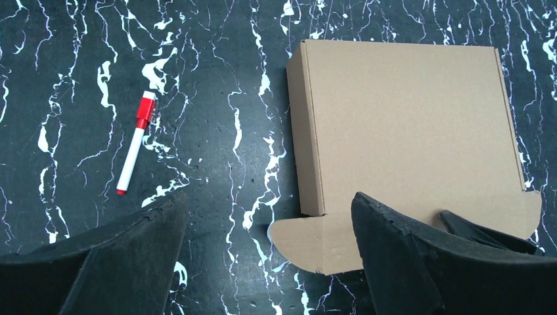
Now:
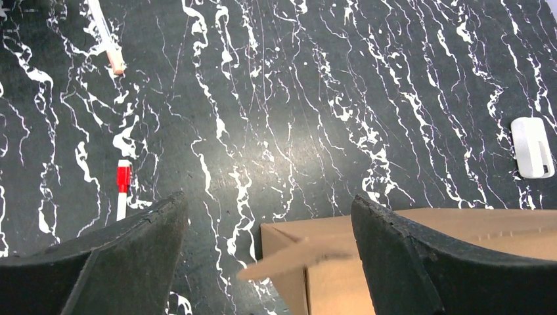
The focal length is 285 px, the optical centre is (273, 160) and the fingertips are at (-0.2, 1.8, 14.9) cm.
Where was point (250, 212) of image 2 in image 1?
[277, 187]
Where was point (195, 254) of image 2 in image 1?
[205, 218]
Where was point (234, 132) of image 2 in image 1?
[279, 94]
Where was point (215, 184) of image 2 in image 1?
[245, 146]
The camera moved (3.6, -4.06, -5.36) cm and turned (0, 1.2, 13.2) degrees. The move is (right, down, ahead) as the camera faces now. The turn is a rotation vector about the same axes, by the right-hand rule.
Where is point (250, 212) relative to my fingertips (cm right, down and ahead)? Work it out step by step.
In image 1: (277, 187)
Lens distortion: small
Corrected for the turn = (277, 187) rotated by (0, -1.2, -13.2) degrees = (277, 186)
Shift in x = 277 - 250 = 27 px
Pixels from centre = 277 - 273 = 4 px
Depth = (focal length × move right - pixels from centre × move ahead) / shift = (285 × 3.6 - 4 × (-5.36)) / 27 = (1026 - (-21.44)) / 27 = 1047.44 / 27 = 38.8 cm
Right of the camera = (x - centre x) × depth / focal length = (250 - 273) × 38.8 / 285 = -3.1 cm
Down from the camera = (y - centre y) × depth / focal length = (212 - 160) × 38.8 / 285 = 7.1 cm
Offset = (right, down, depth) - fingertips = (-3.1, 7.1, 38.8) - (-0.2, 1.8, 14.9) = (-2.9, 5.3, 23.9) cm
Would closing now pinch that exact spot? no
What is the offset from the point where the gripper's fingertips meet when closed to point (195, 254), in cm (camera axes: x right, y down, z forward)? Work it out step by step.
In image 1: (205, 218)
Lens distortion: small
Corrected for the turn = (205, 218) rotated by (0, -1.2, -13.2) degrees = (214, 233)
Shift in y = 233 - 254 = -21 px
Pixels from centre = 233 - 160 = 73 px
Depth = (focal length × move down - pixels from centre × move ahead) / shift = (285 × (-4.06) - 73 × (-5.36)) / (-21) = (-1157.1 - (-391.28)) / (-21) = -765.82 / (-21) = 36.5 cm
Right of the camera ≈ -10.1 cm
Down from the camera ≈ 12.2 cm
Offset = (right, down, depth) - fingertips = (-10.1, 12.2, 36.5) - (-0.2, 1.8, 14.9) = (-9.9, 10.4, 21.6) cm
Would closing now pinch that exact spot? no
